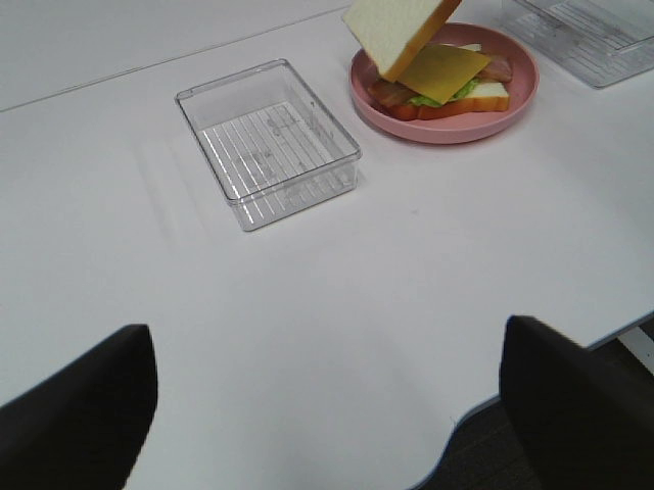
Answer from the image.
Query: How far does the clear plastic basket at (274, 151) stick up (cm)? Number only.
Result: 4.6
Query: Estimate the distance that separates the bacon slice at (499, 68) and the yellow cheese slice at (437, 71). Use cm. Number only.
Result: 6.9
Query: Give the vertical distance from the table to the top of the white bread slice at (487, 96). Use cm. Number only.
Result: 2.6
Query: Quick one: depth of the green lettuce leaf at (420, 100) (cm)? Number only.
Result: 54.3
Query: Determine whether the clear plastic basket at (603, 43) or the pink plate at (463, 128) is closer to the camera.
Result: pink plate
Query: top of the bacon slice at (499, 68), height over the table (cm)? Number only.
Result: 3.1
